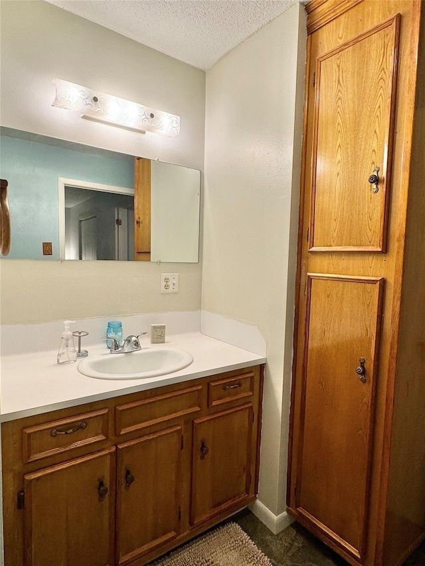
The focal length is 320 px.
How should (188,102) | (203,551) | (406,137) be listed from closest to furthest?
(406,137)
(203,551)
(188,102)

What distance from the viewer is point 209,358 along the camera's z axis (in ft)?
5.13

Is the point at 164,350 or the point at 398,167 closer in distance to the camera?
the point at 398,167

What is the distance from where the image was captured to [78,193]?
1555mm

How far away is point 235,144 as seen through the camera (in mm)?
1754

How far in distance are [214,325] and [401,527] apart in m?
1.22

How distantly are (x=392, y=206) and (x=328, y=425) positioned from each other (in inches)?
36.2

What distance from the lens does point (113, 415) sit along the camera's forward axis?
3.90ft

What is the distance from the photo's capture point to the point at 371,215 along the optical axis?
1.21m

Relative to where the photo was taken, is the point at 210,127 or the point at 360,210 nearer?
the point at 360,210

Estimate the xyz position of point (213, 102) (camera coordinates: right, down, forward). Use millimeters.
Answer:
(6, -1061, 1905)

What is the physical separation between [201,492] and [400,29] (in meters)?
1.96

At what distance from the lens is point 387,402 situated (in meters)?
1.18

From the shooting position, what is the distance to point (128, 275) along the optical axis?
176cm

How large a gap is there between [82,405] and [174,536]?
753 millimetres

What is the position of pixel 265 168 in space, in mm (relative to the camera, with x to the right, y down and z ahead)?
(258, -557, 1583)

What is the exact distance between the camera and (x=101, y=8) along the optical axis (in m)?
1.46

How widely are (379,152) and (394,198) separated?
181 mm

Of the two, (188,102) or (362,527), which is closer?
(362,527)

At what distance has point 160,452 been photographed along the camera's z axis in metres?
1.31

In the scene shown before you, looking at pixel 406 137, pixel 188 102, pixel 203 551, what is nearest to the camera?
pixel 406 137

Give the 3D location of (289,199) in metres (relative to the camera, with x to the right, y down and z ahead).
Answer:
(0.35, -0.38, 1.47)

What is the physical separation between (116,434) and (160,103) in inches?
65.8
